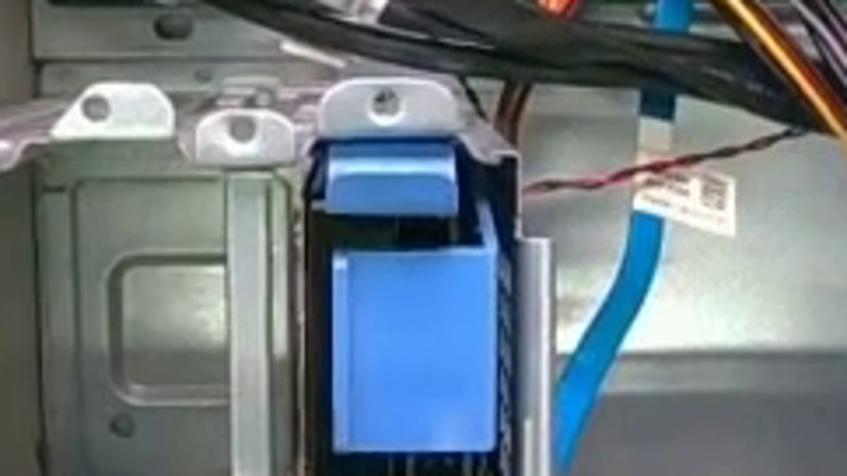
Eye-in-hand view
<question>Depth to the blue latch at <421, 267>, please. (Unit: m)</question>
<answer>0.176 m from the camera.</answer>
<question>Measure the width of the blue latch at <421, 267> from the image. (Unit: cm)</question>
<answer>My estimate is 2.2 cm.</answer>
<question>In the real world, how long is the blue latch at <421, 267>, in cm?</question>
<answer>I'd guess 4.0 cm.</answer>
